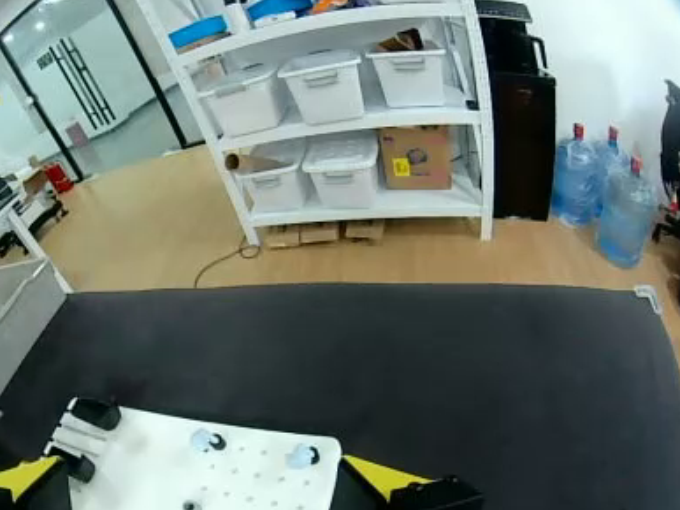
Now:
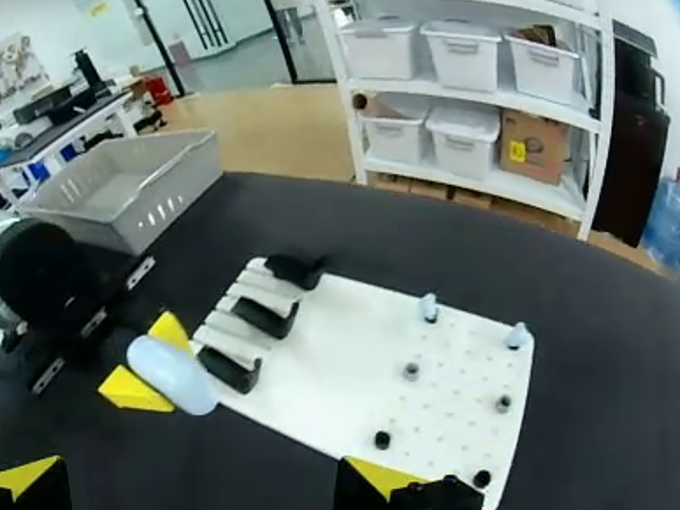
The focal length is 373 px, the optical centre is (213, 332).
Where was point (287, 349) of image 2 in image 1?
[92, 491]
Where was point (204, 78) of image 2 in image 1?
[102, 156]
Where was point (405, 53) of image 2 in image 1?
[267, 101]
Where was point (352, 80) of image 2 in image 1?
[222, 140]
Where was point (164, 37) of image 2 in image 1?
[57, 122]
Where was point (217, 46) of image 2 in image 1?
[106, 124]
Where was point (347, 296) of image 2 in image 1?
[141, 432]
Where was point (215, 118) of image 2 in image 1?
[112, 199]
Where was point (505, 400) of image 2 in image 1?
out of view
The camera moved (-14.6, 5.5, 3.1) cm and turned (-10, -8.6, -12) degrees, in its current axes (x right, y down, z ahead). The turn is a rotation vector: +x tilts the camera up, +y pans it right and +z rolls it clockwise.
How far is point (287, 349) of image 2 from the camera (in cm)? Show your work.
Match in image 1: (92, 491)
Lens distortion: too large to triangulate
Depth by eye ≈ 31.2 cm
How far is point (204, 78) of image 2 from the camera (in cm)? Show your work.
Match in image 1: (102, 156)
Lens distortion: too large to triangulate
Depth by eye ≈ 343.5 cm
